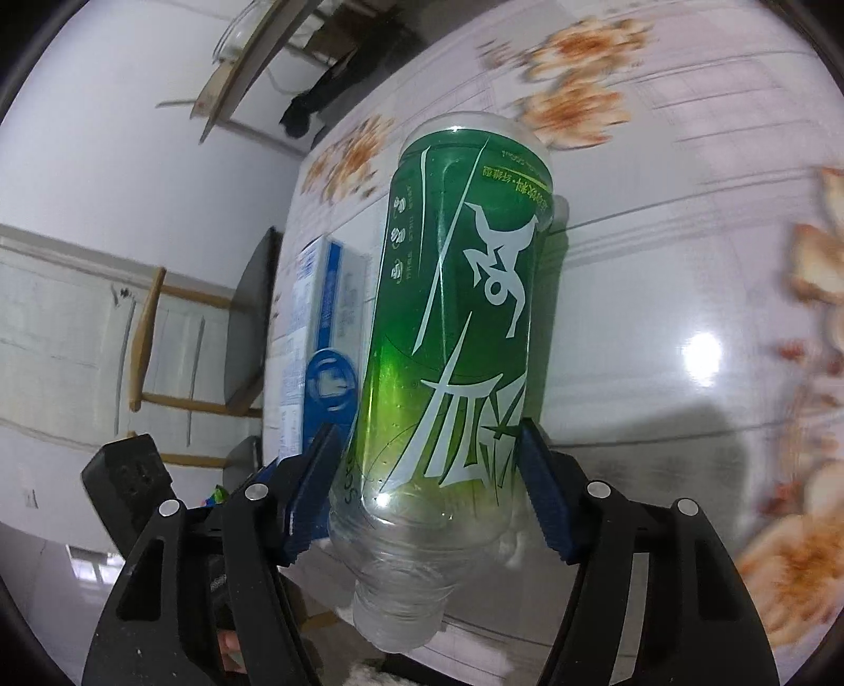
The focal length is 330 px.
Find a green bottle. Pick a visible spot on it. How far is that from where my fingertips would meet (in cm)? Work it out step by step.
Where the fingertips would meet: pixel (432, 437), depth ≈ 12.9 cm
Green bottle: pixel (454, 327), depth ≈ 10.0 cm
Forward = object depth - fingertip depth = 10.0 - 12.9 = -2.9 cm
Right of the fingertips ≈ 0.6 cm
Down from the fingertips ≈ -4.3 cm
Distance = sqrt(forward^2 + right^2 + down^2) = sqrt((-2.9)^2 + 0.6^2 + (-4.3)^2) = 5.2 cm
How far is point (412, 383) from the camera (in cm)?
9.8
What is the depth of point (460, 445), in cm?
9.4
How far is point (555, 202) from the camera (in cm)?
13.8
